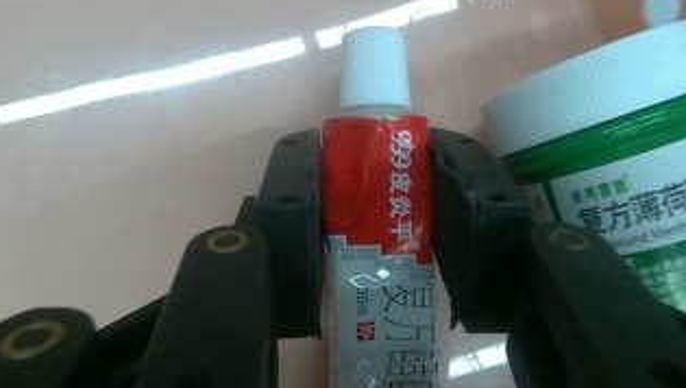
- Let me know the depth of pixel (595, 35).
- Around 0.113m.
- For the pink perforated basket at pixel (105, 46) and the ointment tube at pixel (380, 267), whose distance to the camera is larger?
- The pink perforated basket is deeper.
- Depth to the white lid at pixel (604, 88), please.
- It's 0.076m away.
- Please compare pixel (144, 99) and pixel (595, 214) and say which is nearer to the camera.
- The closer one is pixel (595, 214).
